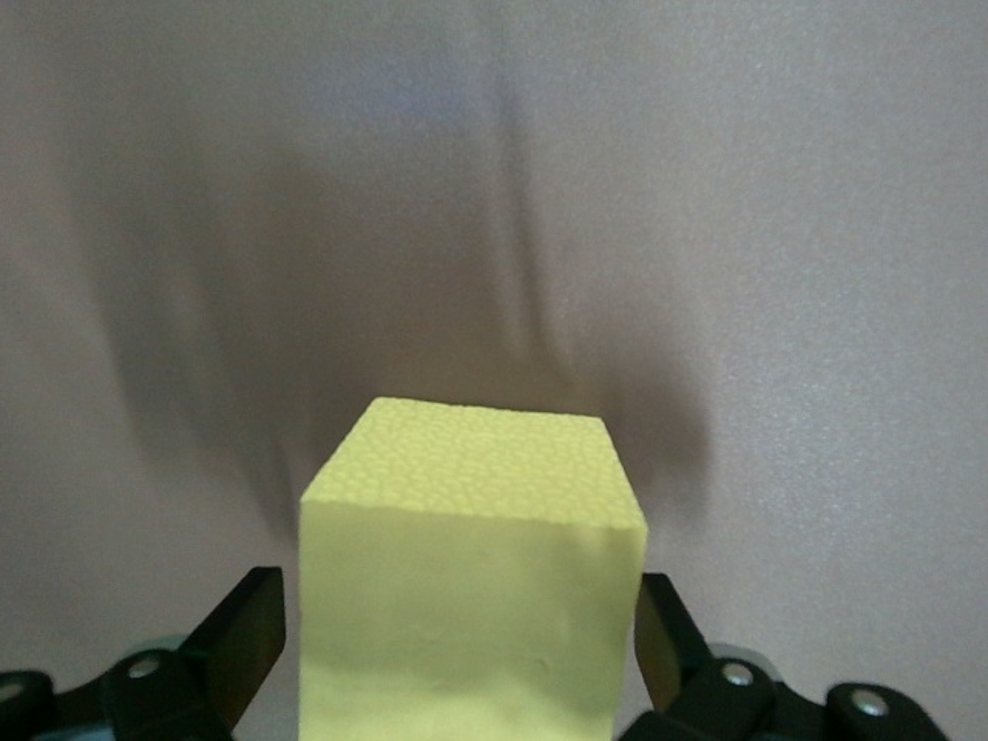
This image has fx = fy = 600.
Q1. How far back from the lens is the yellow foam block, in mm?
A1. Approximately 105 millimetres.

